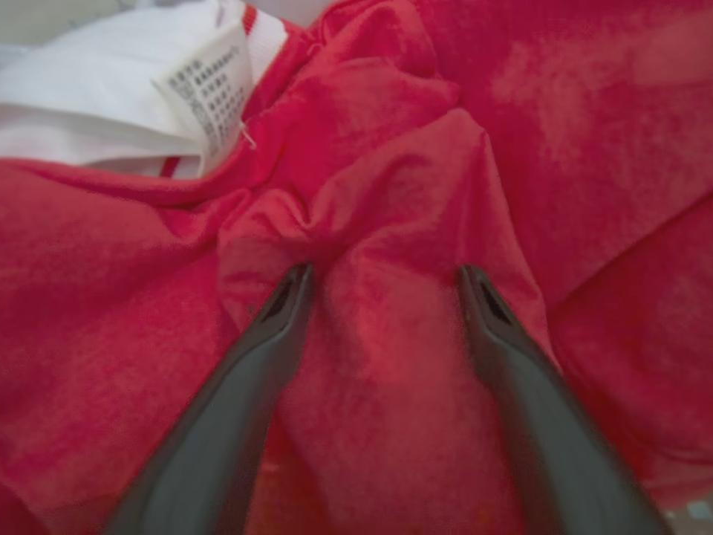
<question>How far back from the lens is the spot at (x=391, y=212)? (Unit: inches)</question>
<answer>Depth: 4 in.</answer>
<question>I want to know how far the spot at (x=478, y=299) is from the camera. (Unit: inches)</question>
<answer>It's 4 in away.</answer>
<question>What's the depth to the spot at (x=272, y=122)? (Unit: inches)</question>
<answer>The camera is 4 in from the spot at (x=272, y=122).</answer>
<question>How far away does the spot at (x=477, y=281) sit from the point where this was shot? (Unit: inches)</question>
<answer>Approximately 4 in.</answer>
